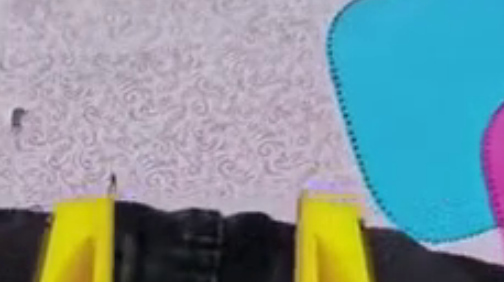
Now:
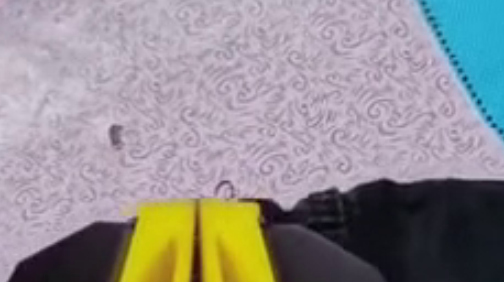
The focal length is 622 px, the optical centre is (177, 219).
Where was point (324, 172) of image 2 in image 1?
[206, 196]
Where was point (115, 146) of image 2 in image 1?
[14, 128]
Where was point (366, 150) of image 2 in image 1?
[248, 184]
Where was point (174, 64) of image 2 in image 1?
[88, 64]
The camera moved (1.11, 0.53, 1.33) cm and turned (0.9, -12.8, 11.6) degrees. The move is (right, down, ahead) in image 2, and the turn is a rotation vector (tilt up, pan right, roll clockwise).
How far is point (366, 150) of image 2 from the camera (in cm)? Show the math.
Same point in image 1: (248, 184)
Lens distortion: too large to triangulate
Depth: about 27.7 cm
